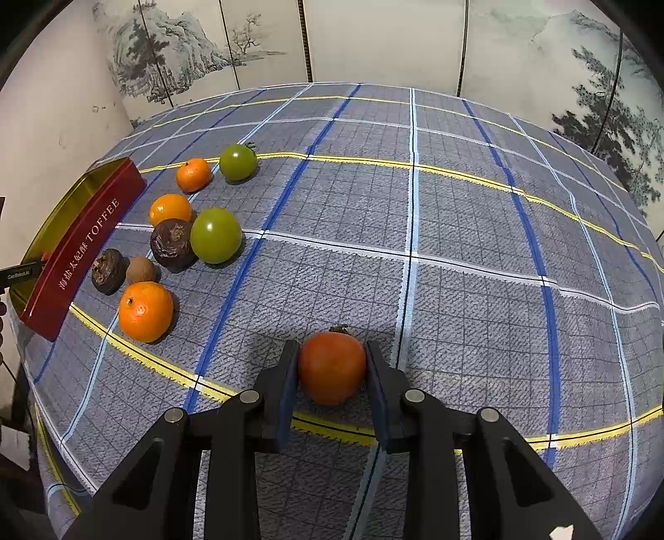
please estimate depth for the point at (218, 403)
=> Approx. 4.6 in
Could you check which is nearer to the camera, the point at (418, 308) or the point at (425, 215)?
=> The point at (418, 308)
At what distance from the camera does the point at (386, 275) appear?
=> Approx. 6.0 in
For my depth test, please say which of the point at (190, 429) and the point at (218, 209) is the farther object.
=> The point at (218, 209)
Could you estimate how far the point at (517, 384) is from the camera?
=> Approx. 4.2 in
Not the pixel distance, the real one: how far is the point at (218, 403) from the point at (418, 308)?
=> Approx. 4.9 in
